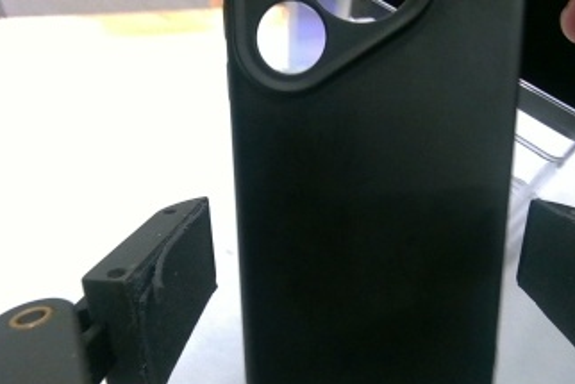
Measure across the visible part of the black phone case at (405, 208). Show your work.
Real size ~ 6.9 cm
Edge pixels: (238, 208), (506, 208)
Size in pixels = 506 - 238 = 268 px
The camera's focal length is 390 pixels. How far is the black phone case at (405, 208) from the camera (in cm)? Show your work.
Depth = focal length * real size / size in pixels = 390 * 6.9 / 268 = 10.0 cm
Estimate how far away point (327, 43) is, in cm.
10.0
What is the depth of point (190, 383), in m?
0.166
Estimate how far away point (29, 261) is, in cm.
18.6
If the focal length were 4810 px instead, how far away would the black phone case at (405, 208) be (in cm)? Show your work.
Depth = focal length * real size / size in pixels = 4810 * 6.9 / 268 = 123.8 cm
